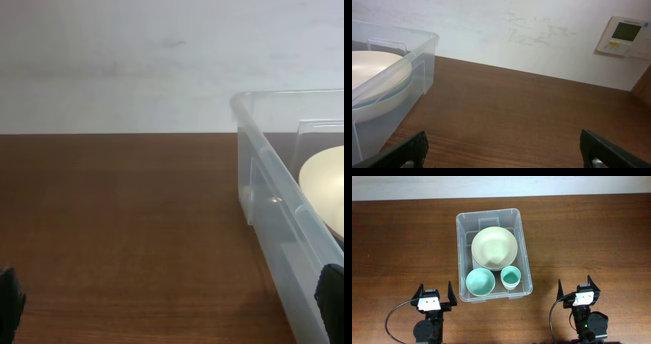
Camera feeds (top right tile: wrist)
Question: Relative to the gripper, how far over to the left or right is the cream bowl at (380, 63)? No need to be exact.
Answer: 29 centimetres to the left, roughly.

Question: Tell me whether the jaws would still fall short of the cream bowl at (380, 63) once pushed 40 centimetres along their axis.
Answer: No.

